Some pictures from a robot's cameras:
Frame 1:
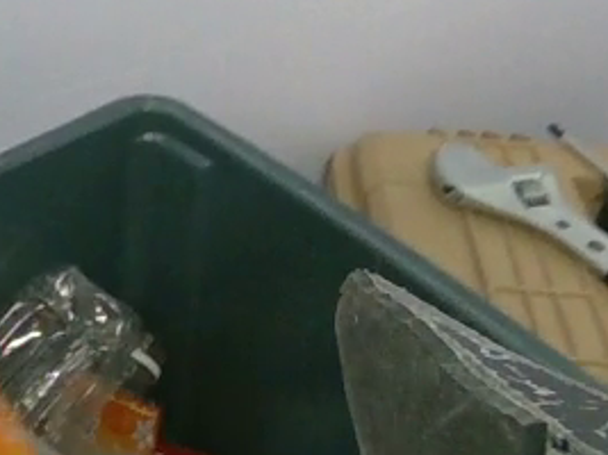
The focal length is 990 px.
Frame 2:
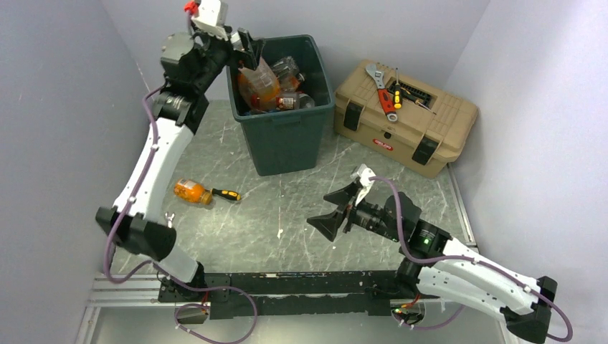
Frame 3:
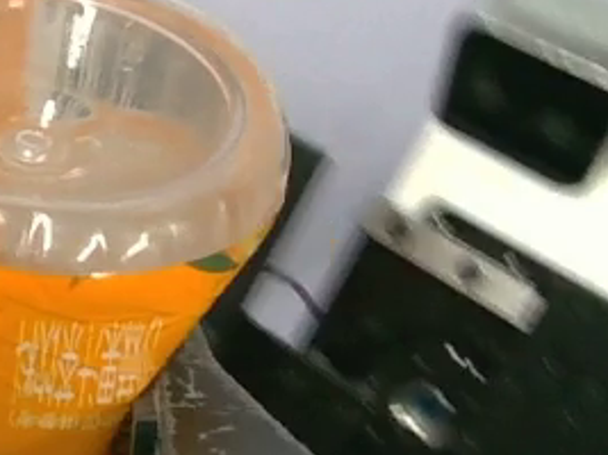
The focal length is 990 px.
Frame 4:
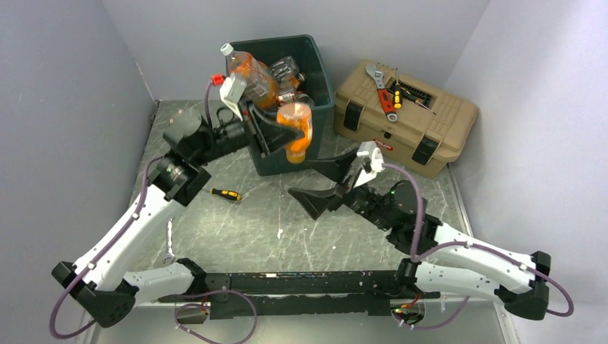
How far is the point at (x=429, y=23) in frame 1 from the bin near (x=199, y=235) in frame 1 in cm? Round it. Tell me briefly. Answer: Around 28 cm.
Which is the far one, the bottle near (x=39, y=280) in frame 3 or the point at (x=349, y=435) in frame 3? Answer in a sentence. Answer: I think the point at (x=349, y=435) in frame 3.
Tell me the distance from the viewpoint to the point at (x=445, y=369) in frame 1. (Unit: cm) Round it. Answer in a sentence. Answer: It's 11 cm away.
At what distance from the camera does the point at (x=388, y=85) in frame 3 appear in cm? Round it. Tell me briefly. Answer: Looks like 77 cm.
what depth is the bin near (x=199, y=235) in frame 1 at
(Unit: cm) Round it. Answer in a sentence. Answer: The camera is 45 cm from the bin near (x=199, y=235) in frame 1.
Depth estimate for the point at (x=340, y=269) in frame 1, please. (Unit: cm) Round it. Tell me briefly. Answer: 40 cm from the camera.
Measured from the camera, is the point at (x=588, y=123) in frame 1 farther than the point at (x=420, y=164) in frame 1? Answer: Yes.
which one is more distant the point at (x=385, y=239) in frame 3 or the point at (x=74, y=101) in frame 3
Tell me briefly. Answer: The point at (x=385, y=239) in frame 3, by depth.
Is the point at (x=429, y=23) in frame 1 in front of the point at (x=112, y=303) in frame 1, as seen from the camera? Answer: No.
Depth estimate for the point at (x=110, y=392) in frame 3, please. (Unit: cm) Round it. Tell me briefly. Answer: 9 cm from the camera.
